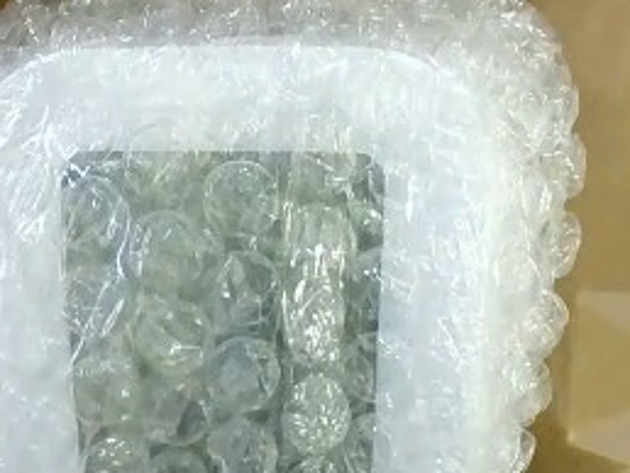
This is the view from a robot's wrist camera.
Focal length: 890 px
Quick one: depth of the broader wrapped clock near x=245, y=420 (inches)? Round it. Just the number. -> 4
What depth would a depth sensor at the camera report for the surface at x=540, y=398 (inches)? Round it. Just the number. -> 4
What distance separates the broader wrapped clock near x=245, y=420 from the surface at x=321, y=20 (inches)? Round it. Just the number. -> 2
